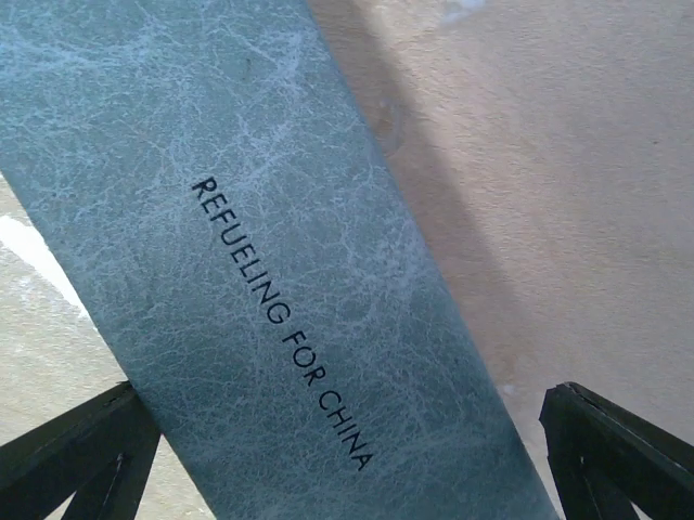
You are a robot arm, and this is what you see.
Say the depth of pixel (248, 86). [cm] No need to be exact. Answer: It's roughly 8 cm from the lens.
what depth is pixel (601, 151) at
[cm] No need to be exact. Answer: That's 12 cm.
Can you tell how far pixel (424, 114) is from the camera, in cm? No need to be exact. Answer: I'd say 11 cm.
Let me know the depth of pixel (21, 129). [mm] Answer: About 77 mm.
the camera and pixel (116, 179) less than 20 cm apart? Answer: Yes
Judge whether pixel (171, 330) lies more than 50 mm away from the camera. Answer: Yes
